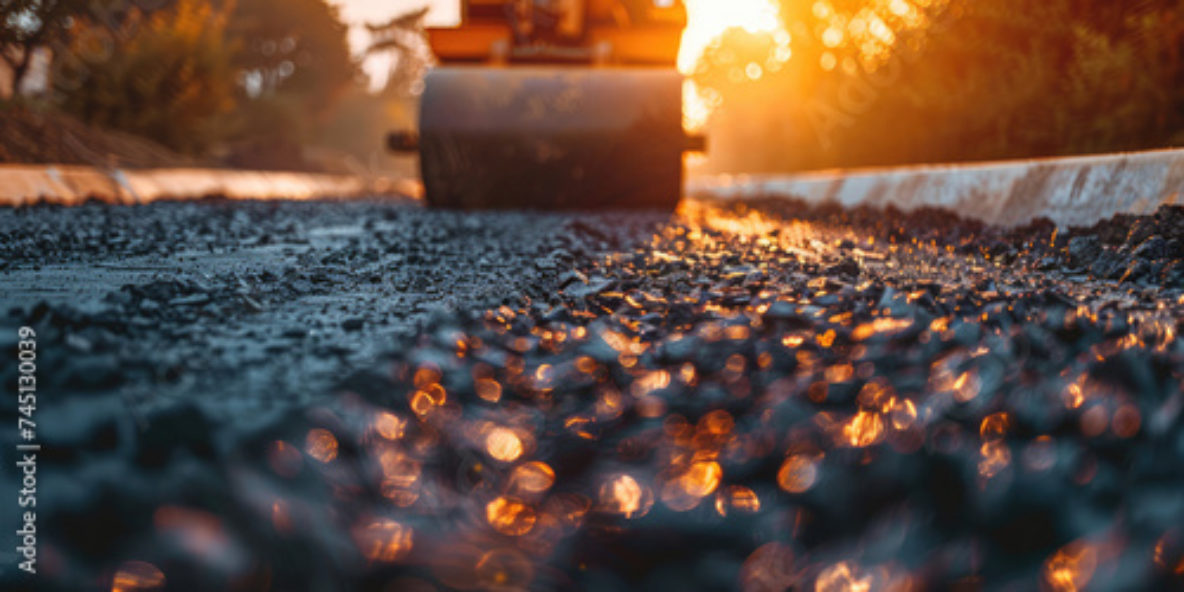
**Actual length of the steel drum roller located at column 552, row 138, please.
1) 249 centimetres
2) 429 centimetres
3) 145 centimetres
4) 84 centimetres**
3

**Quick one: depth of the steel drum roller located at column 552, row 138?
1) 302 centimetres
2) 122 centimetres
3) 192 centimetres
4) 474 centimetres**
4

